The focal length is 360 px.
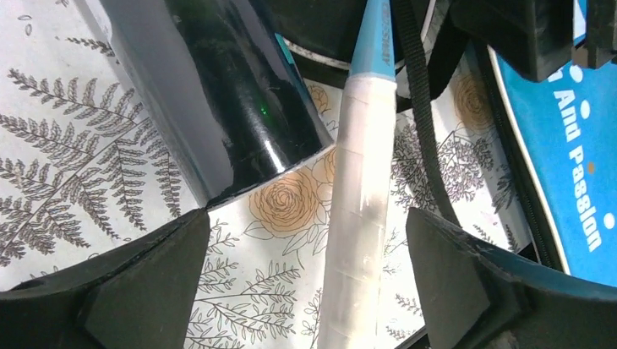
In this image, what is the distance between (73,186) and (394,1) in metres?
0.178

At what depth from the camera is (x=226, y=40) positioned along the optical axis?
13.3cm

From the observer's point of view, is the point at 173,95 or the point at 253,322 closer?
the point at 173,95

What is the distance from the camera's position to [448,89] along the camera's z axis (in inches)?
9.27

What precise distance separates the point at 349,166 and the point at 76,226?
0.131 m

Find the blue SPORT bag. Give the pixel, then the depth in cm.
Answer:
(586, 159), 23.0 cm

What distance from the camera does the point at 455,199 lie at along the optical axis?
235mm

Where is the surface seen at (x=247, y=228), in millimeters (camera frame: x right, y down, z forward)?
(-33, 29, 196)

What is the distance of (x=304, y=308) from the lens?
0.204 meters

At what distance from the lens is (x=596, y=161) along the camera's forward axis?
23.4cm

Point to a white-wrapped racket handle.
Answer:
[356, 235]

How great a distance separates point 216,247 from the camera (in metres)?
0.191

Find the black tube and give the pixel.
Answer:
(210,74)

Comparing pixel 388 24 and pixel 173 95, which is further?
pixel 388 24

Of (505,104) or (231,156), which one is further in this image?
(505,104)

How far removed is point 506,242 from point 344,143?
0.159 m

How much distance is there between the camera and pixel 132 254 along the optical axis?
93mm

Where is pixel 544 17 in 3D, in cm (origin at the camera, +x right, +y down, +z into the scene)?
(9.1, -6.1, 13.6)

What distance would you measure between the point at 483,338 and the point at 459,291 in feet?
0.051

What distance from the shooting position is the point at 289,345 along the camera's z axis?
201mm
